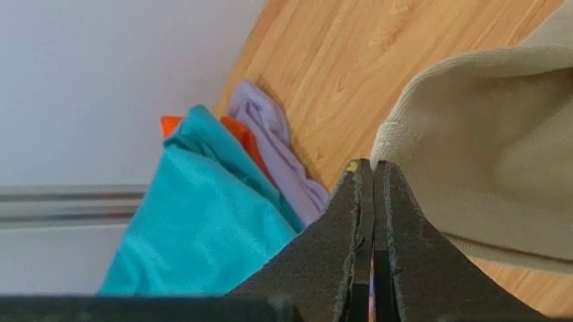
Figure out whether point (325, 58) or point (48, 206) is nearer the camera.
I'd say point (325, 58).
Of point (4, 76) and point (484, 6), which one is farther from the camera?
I'd go with point (4, 76).
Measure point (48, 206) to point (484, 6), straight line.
Around 19.5 inches, point to point.
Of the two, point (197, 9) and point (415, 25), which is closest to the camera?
Point (415, 25) is closer to the camera.
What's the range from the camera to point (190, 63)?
Somewhere near 25.2 inches.
